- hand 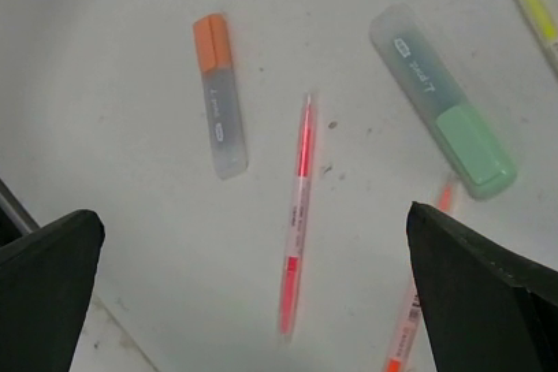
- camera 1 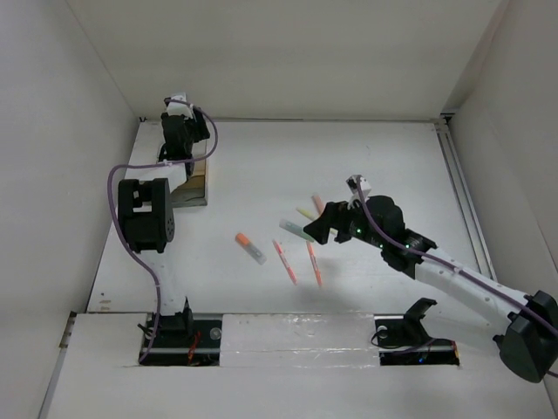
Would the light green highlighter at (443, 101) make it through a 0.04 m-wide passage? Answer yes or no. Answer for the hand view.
yes
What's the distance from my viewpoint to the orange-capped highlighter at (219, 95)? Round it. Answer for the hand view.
approximately 0.37 m
